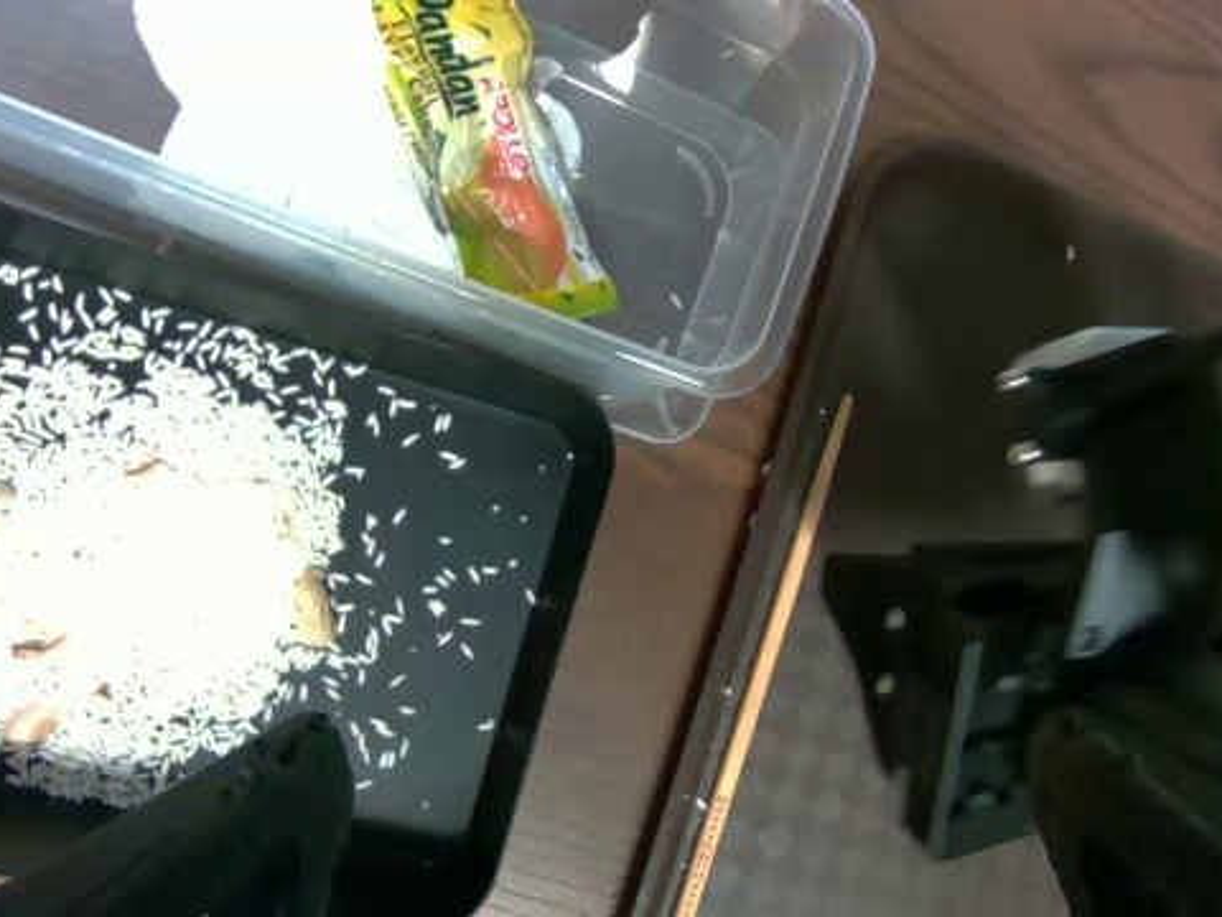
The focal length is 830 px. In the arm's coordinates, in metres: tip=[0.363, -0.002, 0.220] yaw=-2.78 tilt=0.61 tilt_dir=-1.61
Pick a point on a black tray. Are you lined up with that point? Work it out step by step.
Black tray: at (515, 508)
Spot straight below the gripper: (525, 604)
Error right in the image ≈ -0.005 m
Error up in the image ≈ 0.036 m
Image right, in the arm's axes = (cos(yaw), sin(yaw)) = (cos(-2.78), sin(-2.78)) = (-0.935, -0.354)
Image up, in the arm's axes = (-sin(yaw), cos(yaw)) = (0.354, -0.935)
Move = error right × image right + error up × image up = -0.005 × (-0.935, -0.354) + 0.036 × (0.354, -0.935) = (0.017, -0.032) m
Goal = tip + move = (0.363, -0.002) + (0.017, -0.032) = (0.380, -0.034) m
Length of the move = √(0.017² + (-0.032)²) = 0.036 m
Lined up (within 0.02 m)? 0.036 ≥ 0.02, so no
